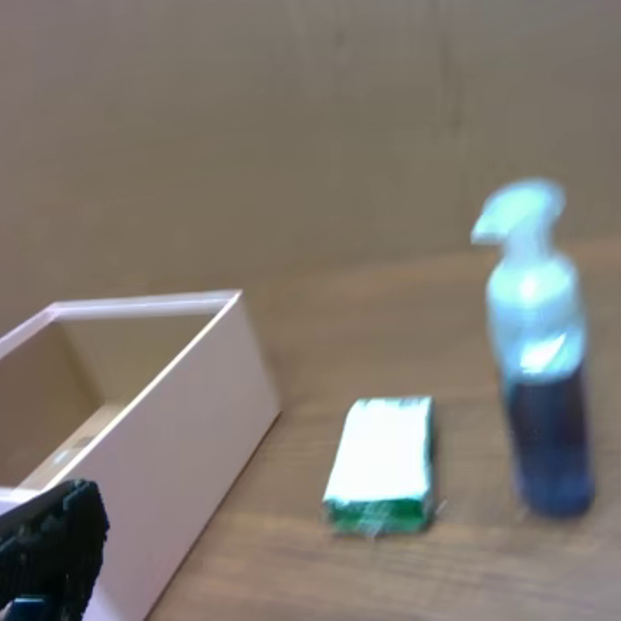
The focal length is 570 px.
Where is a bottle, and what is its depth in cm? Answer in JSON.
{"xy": [536, 315], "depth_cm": 24.8}
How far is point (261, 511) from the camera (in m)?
0.35
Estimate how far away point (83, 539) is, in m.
0.09
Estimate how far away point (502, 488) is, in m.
0.33
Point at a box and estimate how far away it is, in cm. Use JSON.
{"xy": [34, 429], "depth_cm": 44.2}
